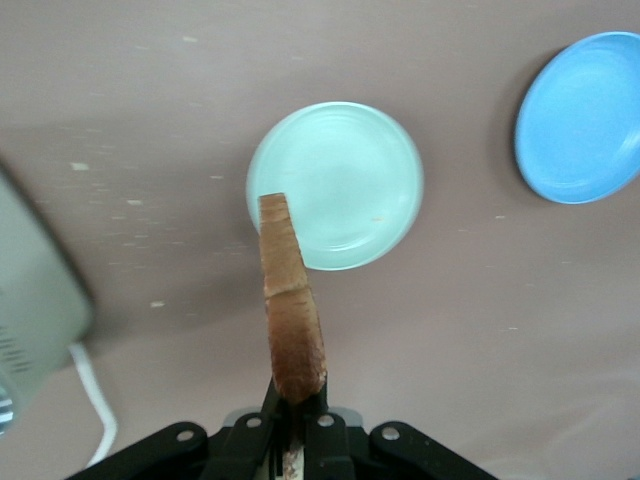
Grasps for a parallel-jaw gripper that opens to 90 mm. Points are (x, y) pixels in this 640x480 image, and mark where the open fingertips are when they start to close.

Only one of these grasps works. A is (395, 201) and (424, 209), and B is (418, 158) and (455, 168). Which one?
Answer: A

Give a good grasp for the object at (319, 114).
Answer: [[392, 197], [429, 205]]

